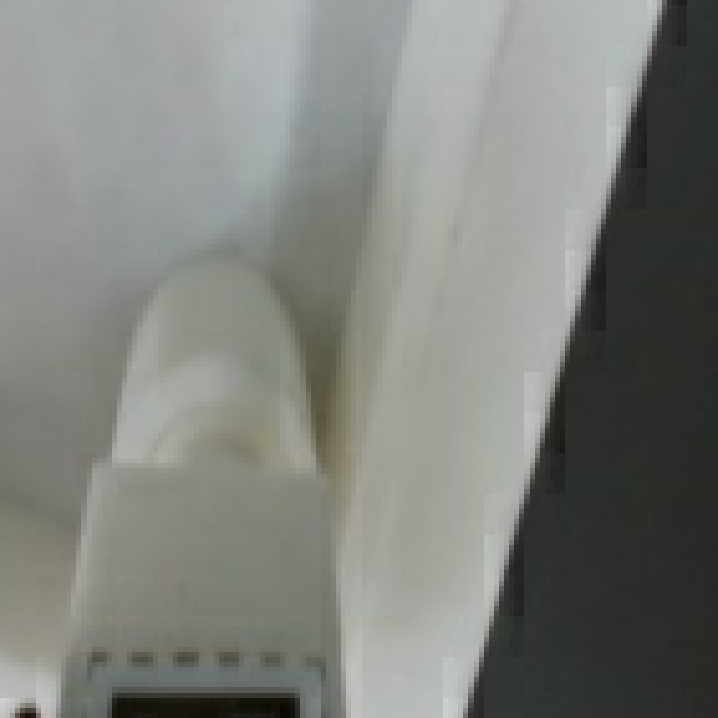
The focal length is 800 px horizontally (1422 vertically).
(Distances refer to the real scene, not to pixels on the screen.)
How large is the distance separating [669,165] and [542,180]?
0.046 meters

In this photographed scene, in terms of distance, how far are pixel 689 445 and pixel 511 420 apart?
0.196 feet

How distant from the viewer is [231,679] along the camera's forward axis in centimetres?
7.7

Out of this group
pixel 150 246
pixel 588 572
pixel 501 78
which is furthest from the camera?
pixel 588 572

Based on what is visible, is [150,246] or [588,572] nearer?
[150,246]

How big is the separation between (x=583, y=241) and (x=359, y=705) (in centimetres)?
5.5

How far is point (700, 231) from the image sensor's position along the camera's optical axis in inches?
6.11

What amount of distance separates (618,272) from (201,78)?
80 millimetres

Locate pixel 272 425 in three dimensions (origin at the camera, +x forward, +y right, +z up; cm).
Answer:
(11.7, -1.3, -0.5)

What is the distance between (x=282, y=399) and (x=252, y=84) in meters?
0.033

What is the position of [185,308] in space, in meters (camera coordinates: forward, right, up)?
(0.127, -0.028, 0.005)

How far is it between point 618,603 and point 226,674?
0.380 ft

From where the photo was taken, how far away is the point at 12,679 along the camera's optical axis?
12.1cm

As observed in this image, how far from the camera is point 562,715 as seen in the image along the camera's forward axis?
175mm

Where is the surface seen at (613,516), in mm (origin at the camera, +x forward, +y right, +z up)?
(166, 52, -18)

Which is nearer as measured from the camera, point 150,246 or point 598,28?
point 598,28

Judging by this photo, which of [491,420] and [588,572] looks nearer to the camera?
[491,420]

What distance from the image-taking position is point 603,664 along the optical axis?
174 millimetres

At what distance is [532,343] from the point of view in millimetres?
122

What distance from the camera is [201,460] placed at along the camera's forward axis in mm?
116

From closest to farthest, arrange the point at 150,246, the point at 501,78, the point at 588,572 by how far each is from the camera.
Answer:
1. the point at 501,78
2. the point at 150,246
3. the point at 588,572

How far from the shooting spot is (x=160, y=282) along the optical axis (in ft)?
0.451

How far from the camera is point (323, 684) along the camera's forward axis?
0.255 ft
